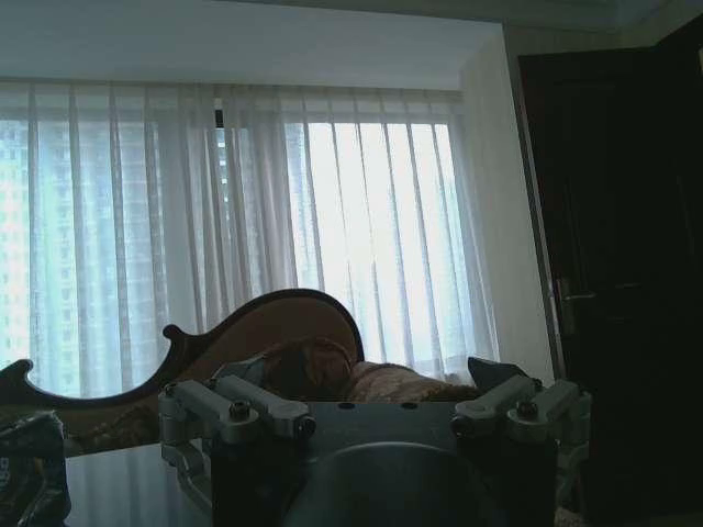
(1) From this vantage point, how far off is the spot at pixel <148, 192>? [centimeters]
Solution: Approx. 233.5 cm.
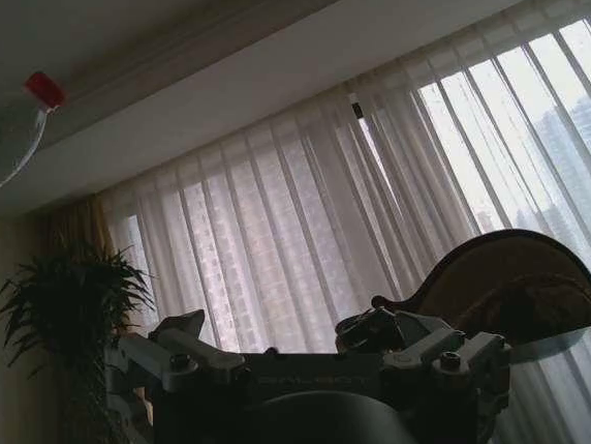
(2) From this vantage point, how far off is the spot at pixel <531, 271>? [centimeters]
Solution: Approx. 159.8 cm.
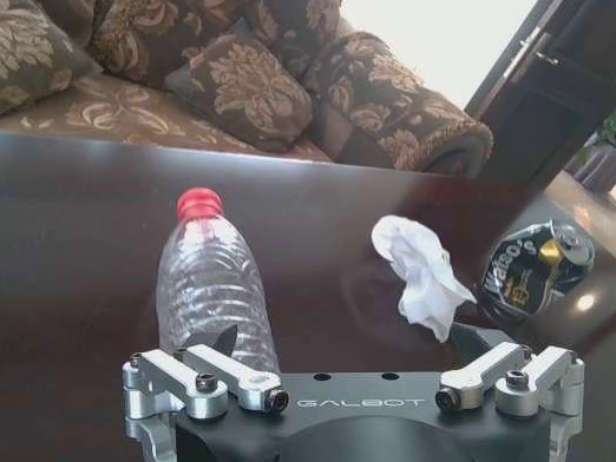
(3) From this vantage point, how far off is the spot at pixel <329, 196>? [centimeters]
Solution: Approx. 49.9 cm.
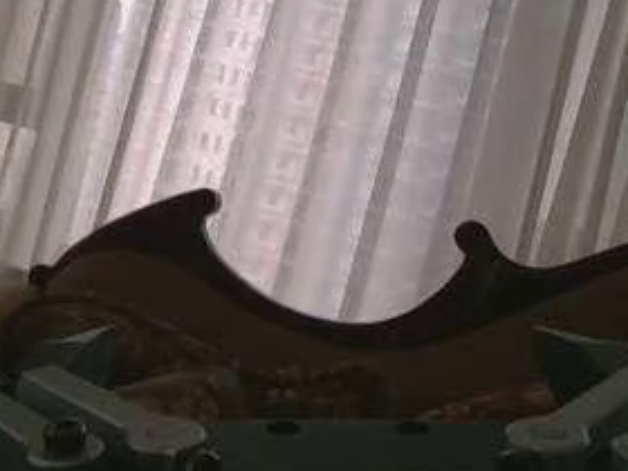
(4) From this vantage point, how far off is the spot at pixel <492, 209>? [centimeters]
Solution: Approx. 222.7 cm.
